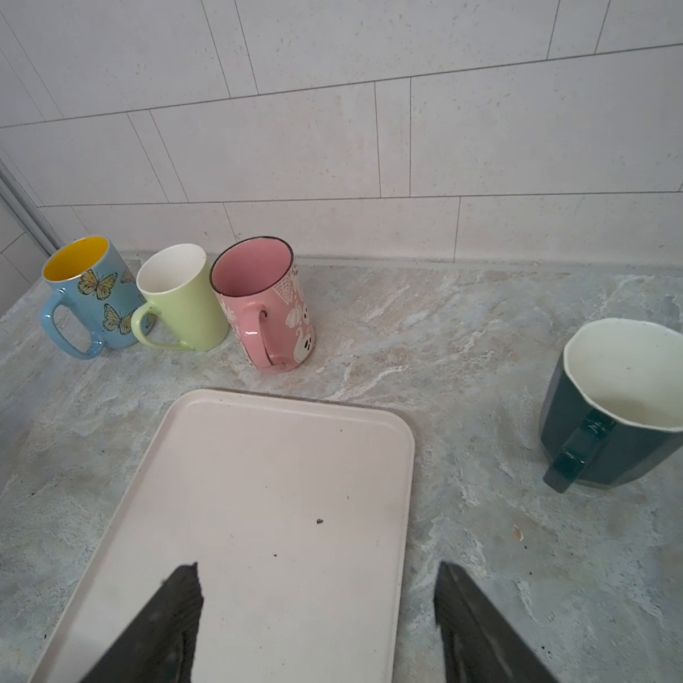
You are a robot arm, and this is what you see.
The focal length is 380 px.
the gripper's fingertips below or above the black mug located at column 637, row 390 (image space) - Below.
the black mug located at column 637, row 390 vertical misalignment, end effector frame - Down by 5.0 centimetres.
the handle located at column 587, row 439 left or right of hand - Right.
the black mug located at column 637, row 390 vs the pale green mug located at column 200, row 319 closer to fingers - The black mug.
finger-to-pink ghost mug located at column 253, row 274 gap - 36.4 centimetres.
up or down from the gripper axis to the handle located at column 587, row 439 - Down.
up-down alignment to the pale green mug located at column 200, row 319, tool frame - Down by 6.7 centimetres.
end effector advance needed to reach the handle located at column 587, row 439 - 12.7 centimetres.
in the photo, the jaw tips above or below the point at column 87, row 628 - Above.
